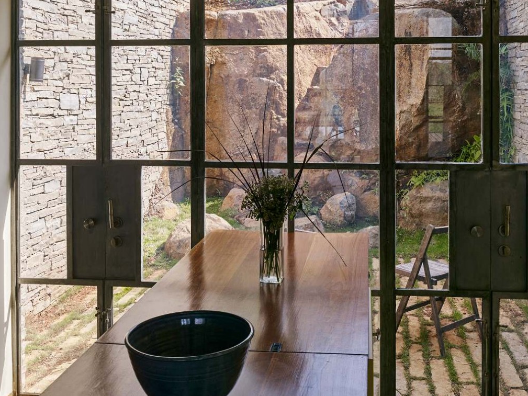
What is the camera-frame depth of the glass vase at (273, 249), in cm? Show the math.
Edges: (271, 228), (271, 284)
Actual size parallel to the image plane ≈ 20.5 cm
Size in the image = 284 − 228 = 56 px
Focal length ≈ 640 px
Distance = focal length × actual size / size in the image = 640 × 20.5 / 56 = 234.3 cm
